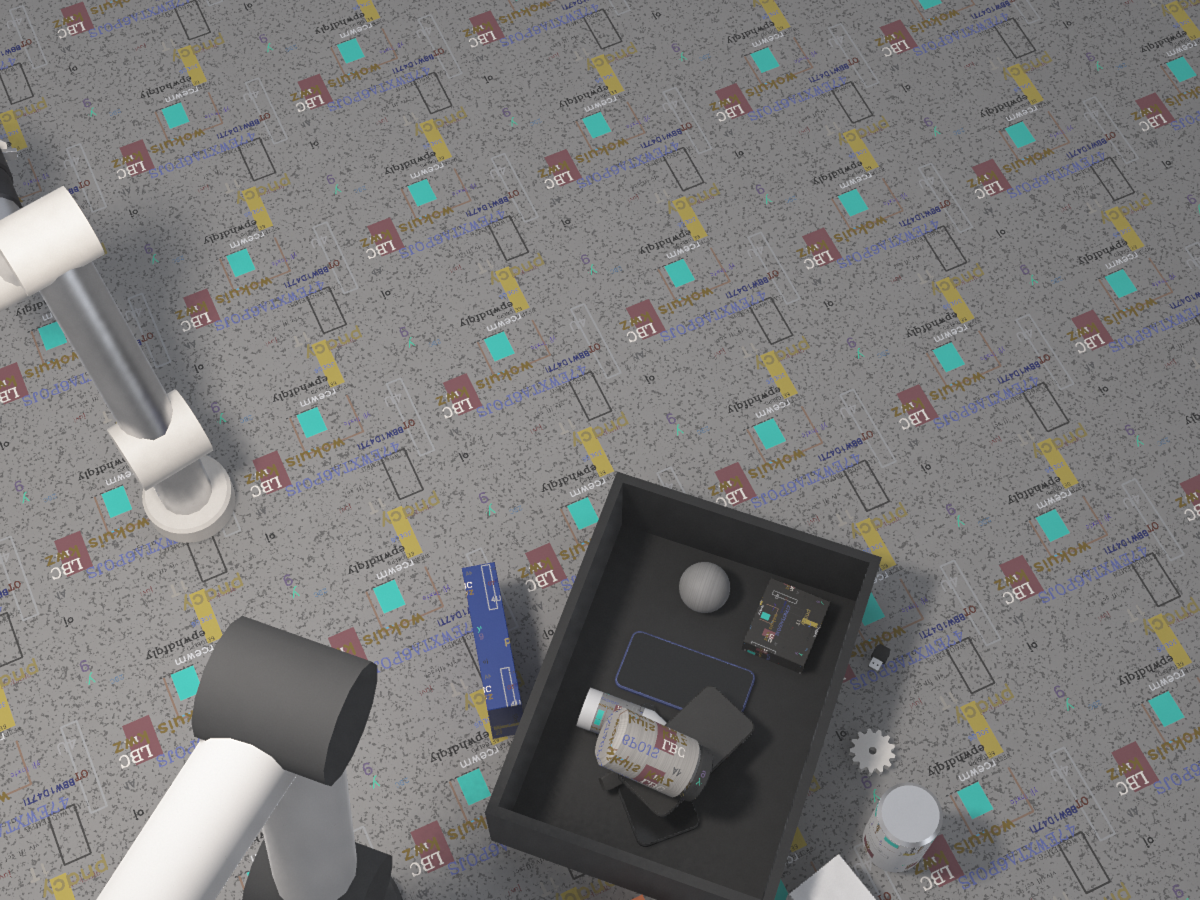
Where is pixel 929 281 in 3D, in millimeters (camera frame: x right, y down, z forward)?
(403, -206, 2257)

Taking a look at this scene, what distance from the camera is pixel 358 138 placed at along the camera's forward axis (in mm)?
2347

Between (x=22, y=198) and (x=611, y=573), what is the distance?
89.1cm

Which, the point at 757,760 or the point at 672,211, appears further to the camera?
the point at 672,211

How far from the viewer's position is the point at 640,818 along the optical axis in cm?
196.4

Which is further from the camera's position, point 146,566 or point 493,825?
point 146,566

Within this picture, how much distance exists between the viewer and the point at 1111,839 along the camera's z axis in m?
1.965

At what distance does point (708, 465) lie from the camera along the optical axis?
2.152 m

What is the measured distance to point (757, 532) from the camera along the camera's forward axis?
200.4 cm

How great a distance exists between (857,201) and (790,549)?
20.62 inches

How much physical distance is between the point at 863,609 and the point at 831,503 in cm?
21.2

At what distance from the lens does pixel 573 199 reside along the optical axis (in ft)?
7.572

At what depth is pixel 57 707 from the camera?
202.8cm

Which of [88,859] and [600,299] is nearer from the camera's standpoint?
[88,859]

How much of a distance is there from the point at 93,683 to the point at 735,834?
0.723m

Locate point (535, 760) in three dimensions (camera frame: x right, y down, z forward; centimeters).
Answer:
(-7.0, 33.6, 199.9)

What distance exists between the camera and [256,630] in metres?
1.436

